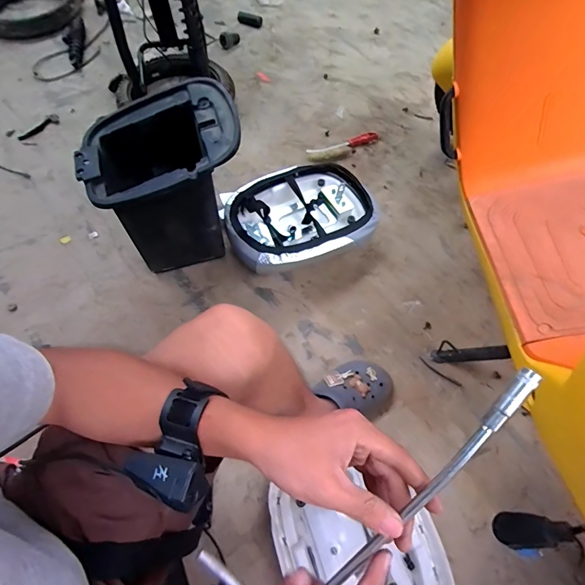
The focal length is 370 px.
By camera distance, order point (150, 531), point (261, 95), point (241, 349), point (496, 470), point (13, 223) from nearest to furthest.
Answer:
1. point (241, 349)
2. point (150, 531)
3. point (496, 470)
4. point (13, 223)
5. point (261, 95)

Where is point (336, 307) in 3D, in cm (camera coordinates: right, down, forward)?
(10.5, 3.6, 89.1)

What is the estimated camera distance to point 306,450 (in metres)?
0.277

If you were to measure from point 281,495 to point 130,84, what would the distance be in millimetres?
1118

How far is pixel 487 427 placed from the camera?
0.257 meters

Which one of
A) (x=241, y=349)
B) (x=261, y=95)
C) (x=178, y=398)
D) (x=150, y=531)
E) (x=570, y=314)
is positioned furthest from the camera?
(x=261, y=95)

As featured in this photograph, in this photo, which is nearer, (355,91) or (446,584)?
(446,584)

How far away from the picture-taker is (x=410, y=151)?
1.114m

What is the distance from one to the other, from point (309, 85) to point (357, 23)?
452 millimetres

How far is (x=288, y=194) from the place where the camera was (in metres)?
0.950

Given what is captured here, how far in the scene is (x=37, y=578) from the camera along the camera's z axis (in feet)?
0.891

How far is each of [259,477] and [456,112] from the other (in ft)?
2.594

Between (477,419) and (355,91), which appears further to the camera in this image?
(355,91)

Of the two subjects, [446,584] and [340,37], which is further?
[340,37]

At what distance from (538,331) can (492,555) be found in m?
0.416

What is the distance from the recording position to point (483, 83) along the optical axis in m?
0.668

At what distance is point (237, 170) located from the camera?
1.066 m

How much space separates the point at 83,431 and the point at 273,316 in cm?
55.3

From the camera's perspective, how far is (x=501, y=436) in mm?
758

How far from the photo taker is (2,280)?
0.872m

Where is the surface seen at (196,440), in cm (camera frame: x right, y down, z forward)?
(-8.0, 12.4, 31.3)

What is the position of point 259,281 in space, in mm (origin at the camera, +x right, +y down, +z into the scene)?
(-81, -26, 907)

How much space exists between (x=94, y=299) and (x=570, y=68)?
40.52 inches
